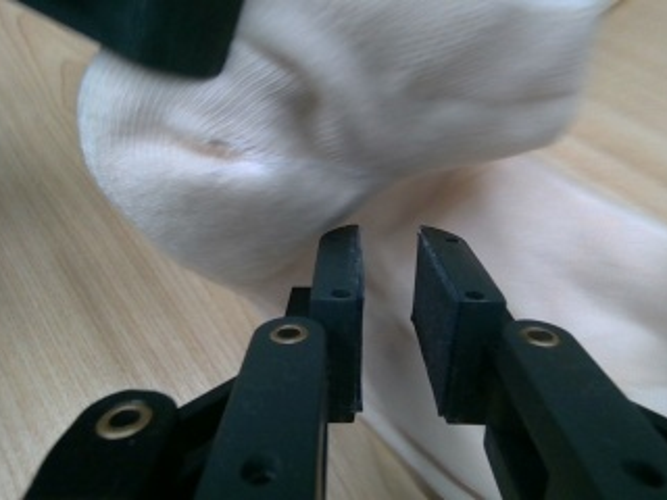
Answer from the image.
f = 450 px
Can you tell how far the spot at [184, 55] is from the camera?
2.6 in
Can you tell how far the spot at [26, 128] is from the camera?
7.3 in
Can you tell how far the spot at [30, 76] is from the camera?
8.0 in
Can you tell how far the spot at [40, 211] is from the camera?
6.4 in
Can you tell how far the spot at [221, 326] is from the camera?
5.1 in
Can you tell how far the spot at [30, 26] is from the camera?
8.9 in
